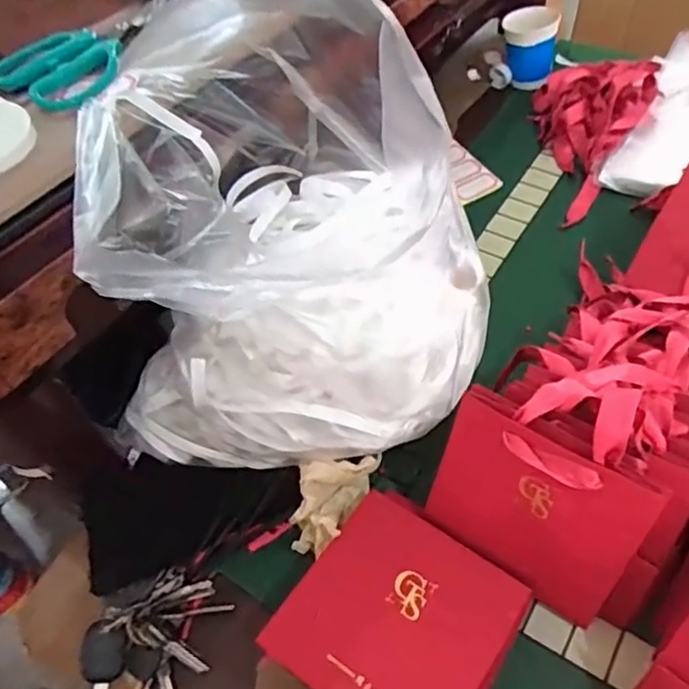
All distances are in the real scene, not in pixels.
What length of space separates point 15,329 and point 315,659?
0.30 metres

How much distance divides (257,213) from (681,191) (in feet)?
1.29

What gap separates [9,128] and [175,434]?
0.25 meters

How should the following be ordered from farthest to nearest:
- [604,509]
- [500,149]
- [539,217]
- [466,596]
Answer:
[500,149] → [539,217] → [466,596] → [604,509]

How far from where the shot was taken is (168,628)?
1.582 ft

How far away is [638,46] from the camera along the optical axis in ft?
4.23

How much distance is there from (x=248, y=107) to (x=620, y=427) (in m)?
0.36

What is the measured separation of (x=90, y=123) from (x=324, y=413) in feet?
0.79

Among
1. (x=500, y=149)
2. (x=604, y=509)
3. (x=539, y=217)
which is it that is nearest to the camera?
(x=604, y=509)

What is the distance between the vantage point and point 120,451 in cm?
54.8

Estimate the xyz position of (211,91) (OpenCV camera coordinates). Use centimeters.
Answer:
(-9.8, -18.8, 47.8)

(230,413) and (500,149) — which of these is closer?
(230,413)

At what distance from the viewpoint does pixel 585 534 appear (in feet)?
1.38

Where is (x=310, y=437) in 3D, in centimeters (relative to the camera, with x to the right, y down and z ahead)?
(-2.4, 6.7, 46.1)

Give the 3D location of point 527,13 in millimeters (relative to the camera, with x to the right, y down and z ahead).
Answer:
(232, -420, 802)

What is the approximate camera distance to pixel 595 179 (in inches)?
28.30

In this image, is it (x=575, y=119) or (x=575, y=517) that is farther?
(x=575, y=119)

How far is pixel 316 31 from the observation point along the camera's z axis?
44.8 centimetres

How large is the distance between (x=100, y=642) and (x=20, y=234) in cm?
30.0

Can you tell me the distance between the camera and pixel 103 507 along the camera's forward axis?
536 mm

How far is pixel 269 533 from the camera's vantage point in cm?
52.0

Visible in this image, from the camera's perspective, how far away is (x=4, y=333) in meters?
0.43

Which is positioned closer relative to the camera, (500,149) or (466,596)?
(466,596)
